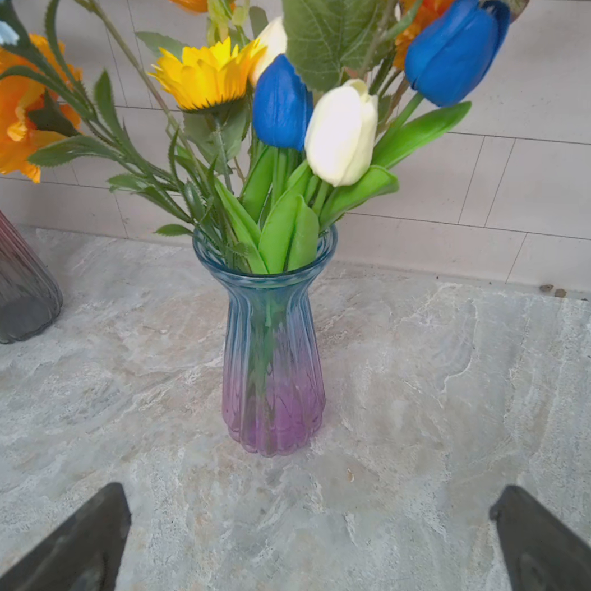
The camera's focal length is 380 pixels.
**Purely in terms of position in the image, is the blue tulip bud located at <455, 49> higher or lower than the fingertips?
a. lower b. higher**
b. higher

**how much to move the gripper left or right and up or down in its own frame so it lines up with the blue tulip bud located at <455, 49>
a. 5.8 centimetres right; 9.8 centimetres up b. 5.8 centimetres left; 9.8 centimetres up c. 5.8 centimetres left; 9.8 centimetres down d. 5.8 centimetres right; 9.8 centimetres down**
a. 5.8 centimetres right; 9.8 centimetres up

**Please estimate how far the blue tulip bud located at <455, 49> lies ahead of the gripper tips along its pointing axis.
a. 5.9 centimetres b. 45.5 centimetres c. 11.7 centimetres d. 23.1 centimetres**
c. 11.7 centimetres

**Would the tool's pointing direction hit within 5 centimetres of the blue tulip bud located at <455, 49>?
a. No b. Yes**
a. No

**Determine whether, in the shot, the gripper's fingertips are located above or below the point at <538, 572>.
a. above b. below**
a. above

